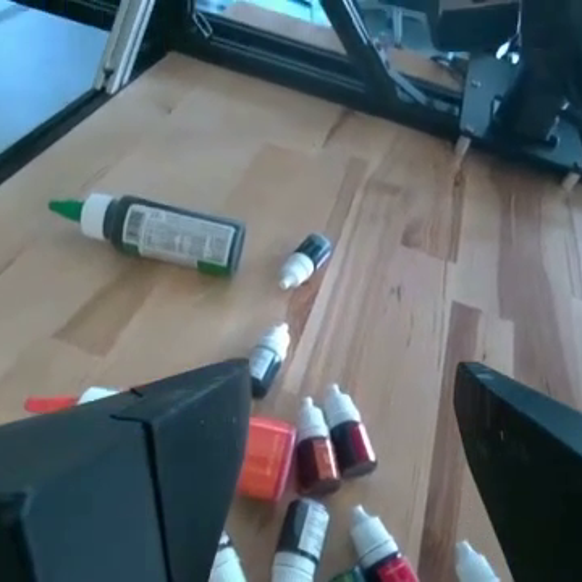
(1) The green bottle located at (159,231), left of the hand or right of it? Reply in plain English.
Solution: Left!
(2) Estimate how much forward motion is left before the fingertips draw even with the green bottle located at (159,231). Reply in plain English.
Solution: Roughly 20.5 centimetres.
